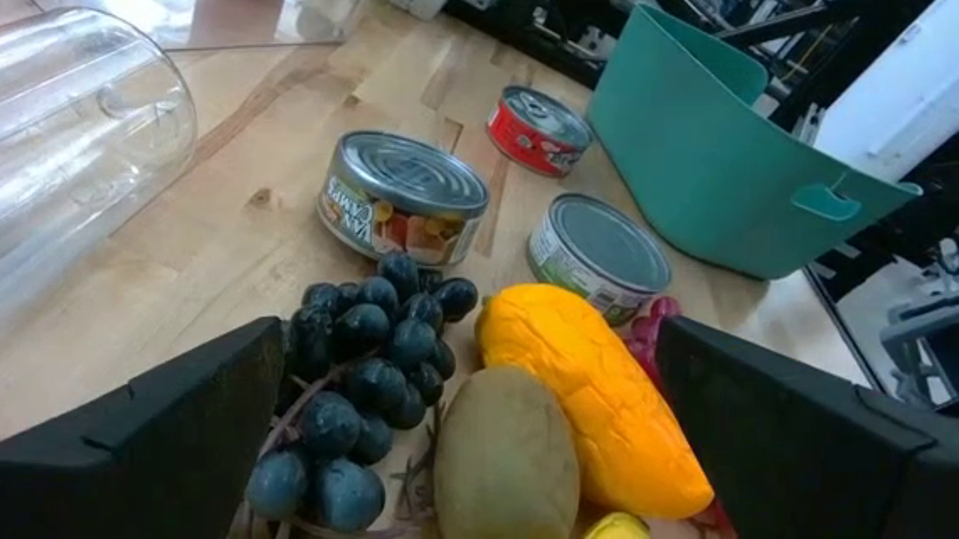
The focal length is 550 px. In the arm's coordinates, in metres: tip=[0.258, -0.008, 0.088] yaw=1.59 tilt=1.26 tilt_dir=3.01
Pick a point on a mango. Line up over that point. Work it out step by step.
Mango: at (598, 378)
Going straight down, the gripper lands at: (359, 489)
Offset right in the picture ≈ 0.089 m
Offset up in the picture ≈ 0.056 m
Picture right, in the arm's axes = (cos(yaw), sin(yaw)) = (cos(1.59), sin(1.59)) = (-0.019, 1.000)
Picture up, in the arm's axes = (-sin(yaw), cos(yaw)) = (-1.000, -0.019)
Move = offset right × picture right + offset up × picture up = 0.089 × (-0.019, 1.000) + 0.056 × (-1.000, -0.019) = (-0.058, 0.088) m
Target = tip + move = (0.258, -0.008) + (-0.058, 0.088) = (0.200, 0.080) m
Distance to move = √((-0.058)² + 0.088²) = 0.105 m
Lined up before the move (within 0.02 m)? 0.105 ≥ 0.02, so no
